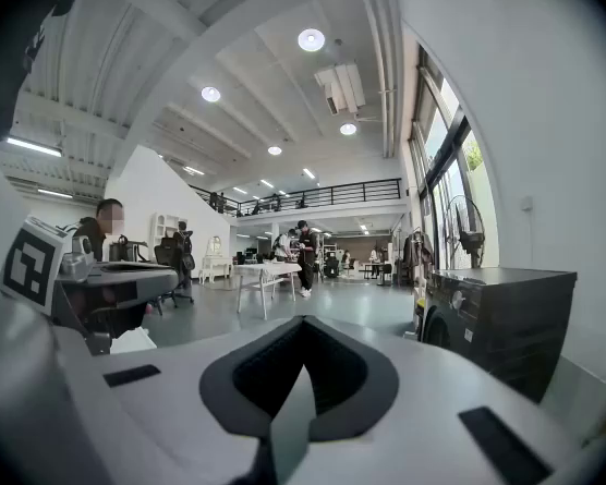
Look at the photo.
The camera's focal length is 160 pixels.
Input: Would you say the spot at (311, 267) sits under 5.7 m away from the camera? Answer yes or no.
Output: yes
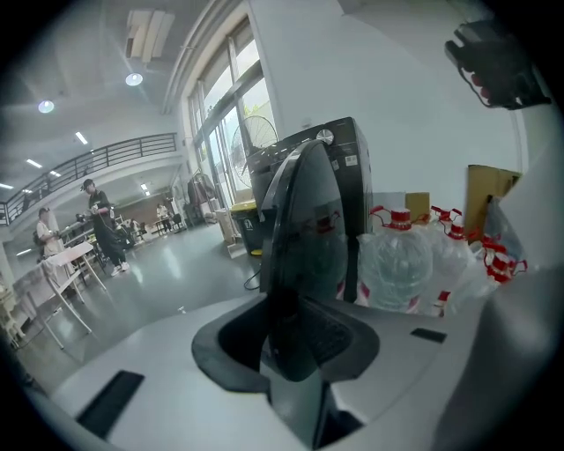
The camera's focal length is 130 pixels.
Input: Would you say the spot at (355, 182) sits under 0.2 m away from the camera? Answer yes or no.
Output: no
